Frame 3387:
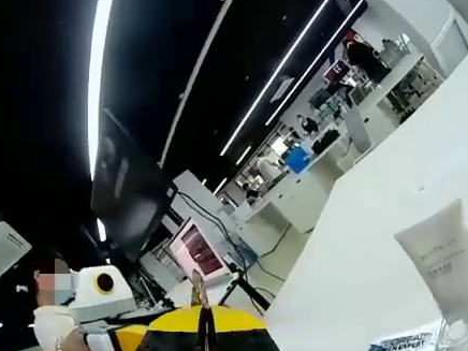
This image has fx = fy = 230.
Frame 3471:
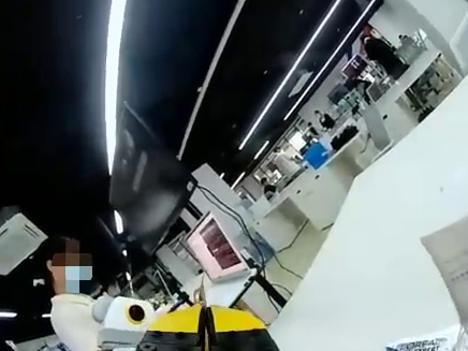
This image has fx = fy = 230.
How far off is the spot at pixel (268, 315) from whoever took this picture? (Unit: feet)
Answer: The depth is 6ft.
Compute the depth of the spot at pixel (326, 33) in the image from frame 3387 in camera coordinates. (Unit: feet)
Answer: 15ft from the camera.
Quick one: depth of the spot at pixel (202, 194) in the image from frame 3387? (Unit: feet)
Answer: The spot at pixel (202, 194) in the image from frame 3387 sits about 15ft away.
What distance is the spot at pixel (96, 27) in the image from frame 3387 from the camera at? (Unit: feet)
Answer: I'd say 4ft.
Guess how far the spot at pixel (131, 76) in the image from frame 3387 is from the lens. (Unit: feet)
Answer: That's 7ft.
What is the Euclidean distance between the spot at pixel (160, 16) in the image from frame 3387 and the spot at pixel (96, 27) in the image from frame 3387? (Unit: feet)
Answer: It's about 3ft.
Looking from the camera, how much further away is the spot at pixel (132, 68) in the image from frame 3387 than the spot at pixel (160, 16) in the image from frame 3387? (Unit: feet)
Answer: 1ft.
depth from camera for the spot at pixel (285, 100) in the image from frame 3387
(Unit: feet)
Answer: I'd say 18ft.
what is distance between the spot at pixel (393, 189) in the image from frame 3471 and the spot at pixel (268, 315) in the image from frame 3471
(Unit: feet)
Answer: Just about 6ft.
